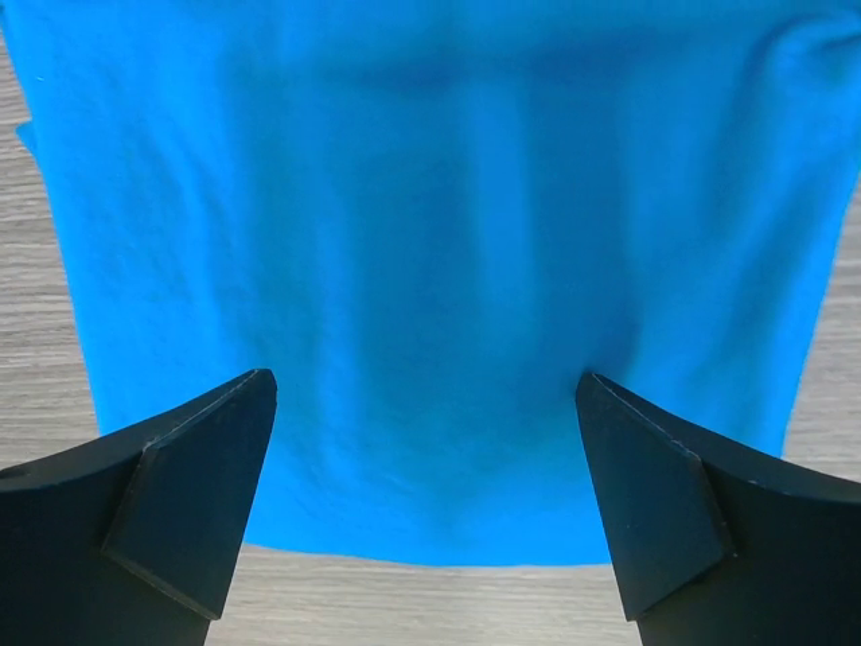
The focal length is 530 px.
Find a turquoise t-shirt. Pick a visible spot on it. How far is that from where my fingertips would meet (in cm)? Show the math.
Where the fingertips would meet: at (422, 386), depth: about 14.9 cm
Turquoise t-shirt: at (432, 209), depth: about 14.2 cm
Forward = object depth - fingertip depth = 14.2 - 14.9 = -0.7 cm
Right of the fingertips: about 0.3 cm
Down from the fingertips: about -4.8 cm
Total distance = sqrt(forward^2 + right^2 + down^2) = sqrt((-0.7)^2 + 0.3^2 + (-4.8)^2) = 4.9 cm
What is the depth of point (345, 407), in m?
0.165
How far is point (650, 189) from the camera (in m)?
0.134
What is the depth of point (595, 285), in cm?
14.4
